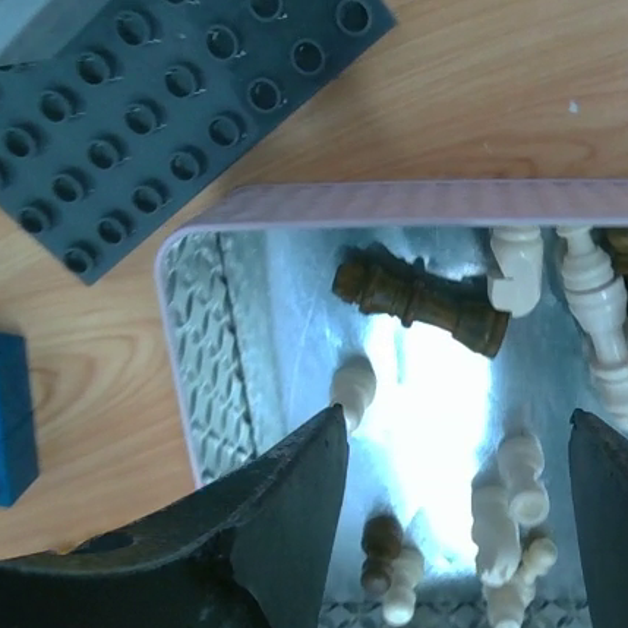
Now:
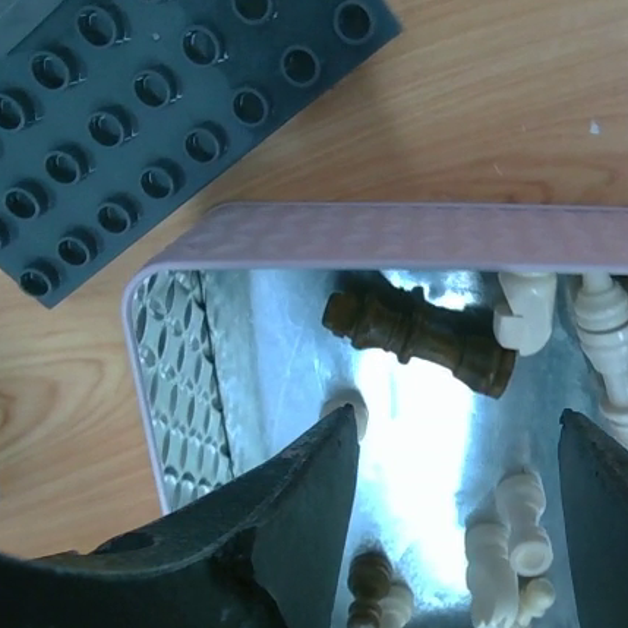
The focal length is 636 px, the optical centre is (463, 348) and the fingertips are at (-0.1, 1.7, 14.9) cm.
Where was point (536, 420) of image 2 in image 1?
[534, 385]
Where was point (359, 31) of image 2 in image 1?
[358, 25]
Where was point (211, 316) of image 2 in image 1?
[232, 290]
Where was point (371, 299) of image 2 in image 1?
[375, 268]
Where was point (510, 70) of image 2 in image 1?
[494, 57]
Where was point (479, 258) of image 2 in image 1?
[467, 215]
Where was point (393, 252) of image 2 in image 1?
[391, 212]
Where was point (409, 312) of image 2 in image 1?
[411, 280]
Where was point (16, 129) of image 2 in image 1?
[62, 121]
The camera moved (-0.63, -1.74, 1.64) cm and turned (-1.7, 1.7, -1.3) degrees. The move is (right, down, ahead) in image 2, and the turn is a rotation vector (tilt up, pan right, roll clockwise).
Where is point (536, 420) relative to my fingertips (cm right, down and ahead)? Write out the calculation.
Same point in image 1: (534, 385)
Lens distortion: small
Without the rotation = (534, 385) rotated by (1.7, -1.7, 1.3) degrees = (514, 367)
Disparity in y = 367 - 420 = -53 px
Pixels from centre = 367 - 348 = 19 px
Depth = (focal length * move down - pixels from centre * move ahead) / disparity = (636 * (-1.74) - 19 * 1.64) / (-53) = (-1106.64 - 31.16) / (-53) = -1137.8 / (-53) = 21.5 cm
Right of the camera = (x - centre x) * depth / focal length = (536 - 463) * 21.5 / 636 = 2.5 cm
Down from the camera = (y - centre y) * depth / focal length = (420 - 348) * 21.5 / 636 = 2.4 cm
Offset = (right, down, depth) - fingertips = (2.5, 2.4, 21.5) - (-0.1, 1.7, 14.9) = (2.6, 0.7, 6.6) cm
Between the fingers? no
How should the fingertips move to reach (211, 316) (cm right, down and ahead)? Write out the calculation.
Same point in image 1: (232, 290)
Lens distortion: small
Without the rotation = (232, 290) rotated by (1.7, -1.7, 1.3) degrees = (211, 265)
Disparity in y = 265 - 316 = -51 px
Pixels from centre = 265 - 348 = -83 px
Depth = (focal length * move down - pixels from centre * move ahead) / disparity = (636 * (-1.74) - (-83) * 1.64) / (-51) = (-1106.64 - (-136.12)) / (-51) = -970.52 / (-51) = 19.0 cm
Right of the camera = (x - centre x) * depth / focal length = (211 - 463) * 19.0 / 636 = -7.5 cm
Down from the camera = (y - centre y) * depth / focal length = (316 - 348) * 19.0 / 636 = -1.0 cm
Offset = (right, down, depth) - fingertips = (-7.5, -1.0, 19.0) - (-0.1, 1.7, 14.9) = (-7.4, -2.7, 4.1) cm
Between the fingers? no
